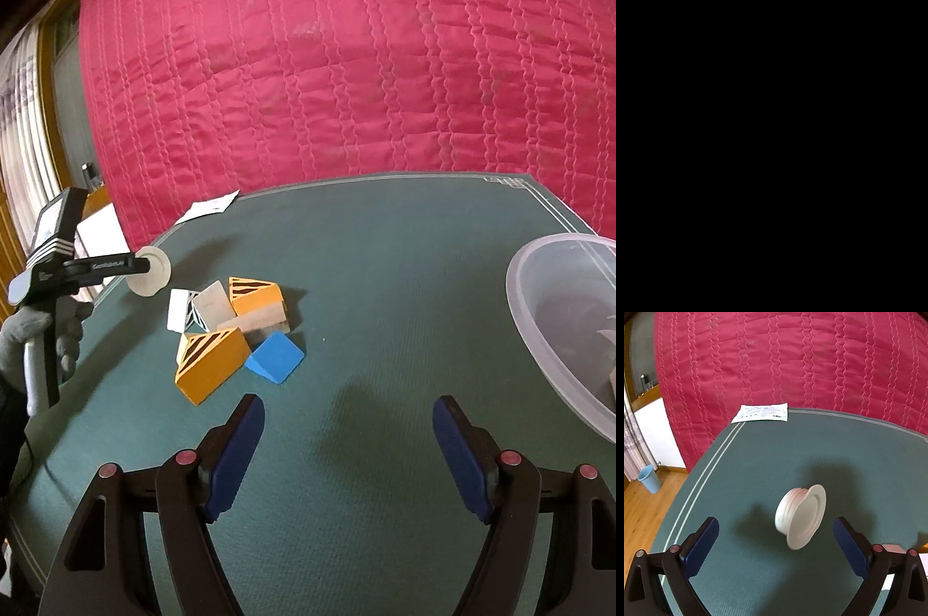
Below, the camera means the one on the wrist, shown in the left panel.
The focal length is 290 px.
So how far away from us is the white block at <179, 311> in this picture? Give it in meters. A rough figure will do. 0.25
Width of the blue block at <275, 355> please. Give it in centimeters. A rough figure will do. 3
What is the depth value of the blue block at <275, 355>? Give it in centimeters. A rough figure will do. 19
